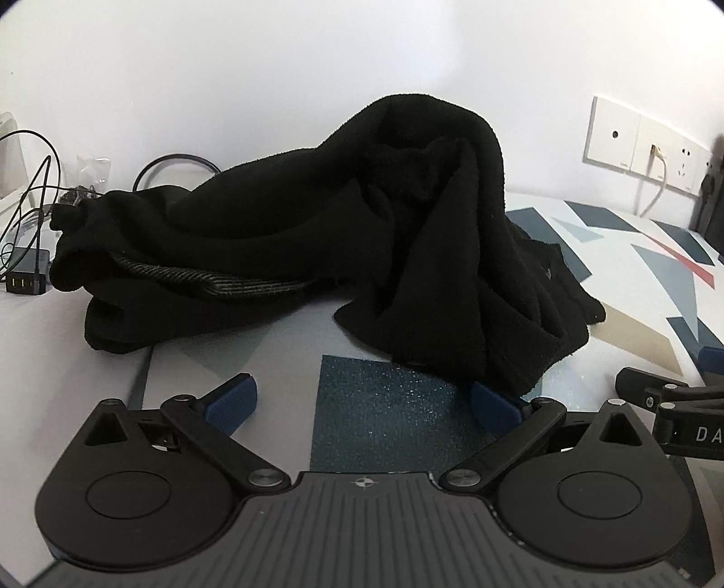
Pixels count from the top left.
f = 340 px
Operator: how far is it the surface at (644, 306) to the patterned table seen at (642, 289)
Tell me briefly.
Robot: Between the surface at (644, 306) and the patterned table seen at (642, 289), the distance is 3 cm.
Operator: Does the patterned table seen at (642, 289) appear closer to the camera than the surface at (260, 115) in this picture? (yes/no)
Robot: Yes
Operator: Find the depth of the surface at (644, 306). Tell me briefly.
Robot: Along the camera's viewing axis, the surface at (644, 306) is 21 cm out.
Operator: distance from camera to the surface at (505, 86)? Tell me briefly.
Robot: The camera sees the surface at (505, 86) at a depth of 30 cm.
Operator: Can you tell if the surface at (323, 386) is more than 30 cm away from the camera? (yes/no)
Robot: No
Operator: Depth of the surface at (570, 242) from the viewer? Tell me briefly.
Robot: The camera is separated from the surface at (570, 242) by 28 cm.
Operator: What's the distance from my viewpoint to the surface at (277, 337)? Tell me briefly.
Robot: From the lens, the surface at (277, 337) is about 18 cm away.
